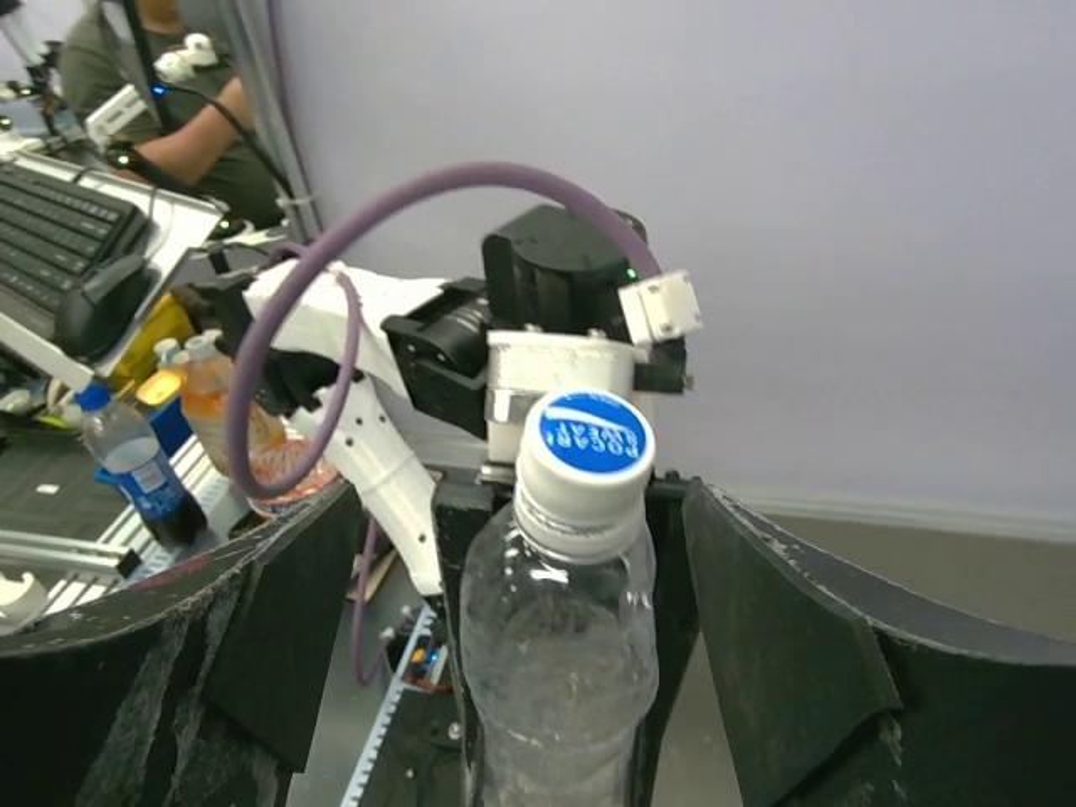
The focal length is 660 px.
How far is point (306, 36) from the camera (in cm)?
62.3
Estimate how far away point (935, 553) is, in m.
0.704
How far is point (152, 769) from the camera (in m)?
0.068
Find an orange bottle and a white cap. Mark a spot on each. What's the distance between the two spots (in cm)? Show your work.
Orange bottle: at (207, 385), depth ≈ 81.3 cm
White cap: at (584, 466), depth ≈ 14.4 cm
Offset in the image plane ≈ 42.2 cm
Depth offset = 81.3 − 14.4 = 66.9 cm
Straight-line distance = √(offset in the image plane² + depth offset²) = √(42.2² + 66.9²) = 79.1 cm
